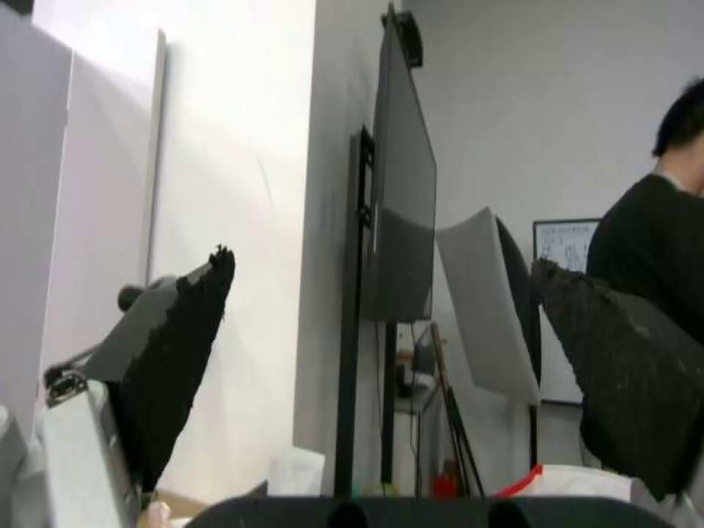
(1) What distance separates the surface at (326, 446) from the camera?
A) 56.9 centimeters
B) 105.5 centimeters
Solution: B) 105.5 centimeters
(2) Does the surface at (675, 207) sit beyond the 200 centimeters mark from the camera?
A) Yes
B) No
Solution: B) No
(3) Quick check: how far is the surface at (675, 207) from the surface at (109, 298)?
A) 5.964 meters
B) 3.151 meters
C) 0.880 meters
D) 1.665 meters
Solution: D) 1.665 meters
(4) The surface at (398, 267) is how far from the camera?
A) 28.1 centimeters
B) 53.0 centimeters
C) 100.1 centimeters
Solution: C) 100.1 centimeters
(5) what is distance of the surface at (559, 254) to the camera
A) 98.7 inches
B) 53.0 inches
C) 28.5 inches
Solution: A) 98.7 inches
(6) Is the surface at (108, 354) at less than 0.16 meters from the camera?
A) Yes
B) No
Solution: A) Yes
